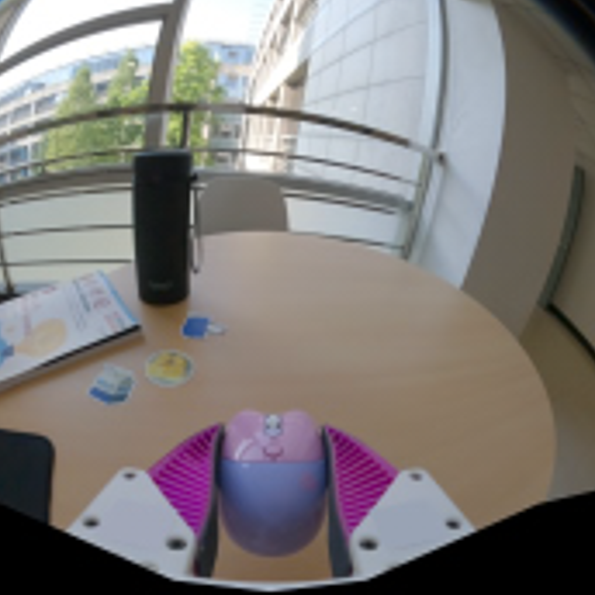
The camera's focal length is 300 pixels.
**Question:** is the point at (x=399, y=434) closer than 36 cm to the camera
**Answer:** Yes

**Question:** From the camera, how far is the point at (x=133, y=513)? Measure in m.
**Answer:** Approximately 0.063 m

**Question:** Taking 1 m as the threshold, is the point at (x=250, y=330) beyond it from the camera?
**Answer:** No

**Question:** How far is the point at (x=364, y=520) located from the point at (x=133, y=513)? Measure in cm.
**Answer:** Approximately 7.0 cm

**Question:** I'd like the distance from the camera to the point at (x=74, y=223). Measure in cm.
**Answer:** Approximately 131.4 cm

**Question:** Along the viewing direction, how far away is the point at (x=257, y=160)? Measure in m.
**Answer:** Approximately 1.444 m

